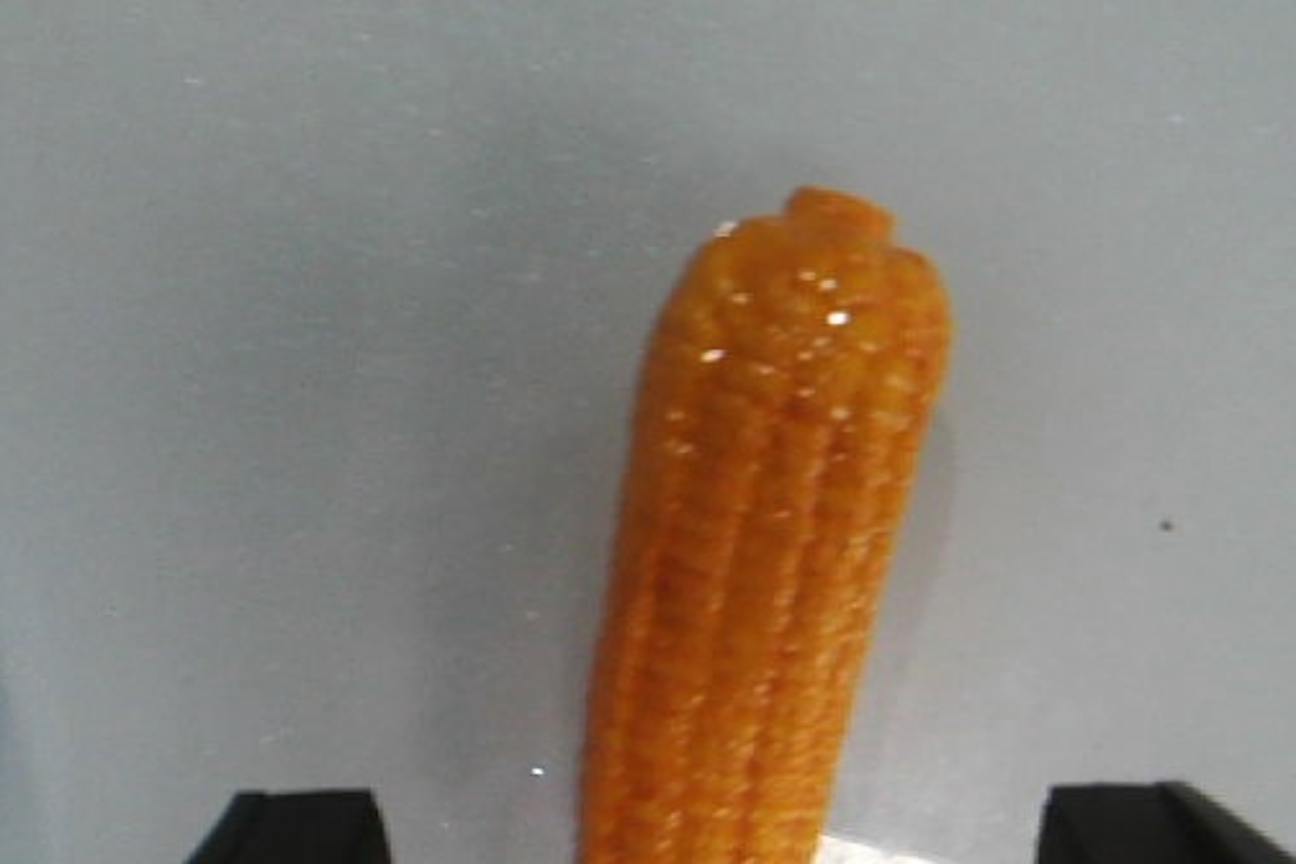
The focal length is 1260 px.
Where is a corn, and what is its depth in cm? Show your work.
Pixel: (790, 376)
Endpoints: (609, 593), (860, 659)
Size in the image = sqrt((860 - 609)^2 + (659 - 593)^2) = 260 px
Real size: about 3.9 cm
Depth = focal length * real size / size in the image = 1260 * 3.9 / 260 = 18.9 cm
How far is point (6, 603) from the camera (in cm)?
22.6
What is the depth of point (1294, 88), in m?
0.219
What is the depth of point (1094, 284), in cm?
22.0
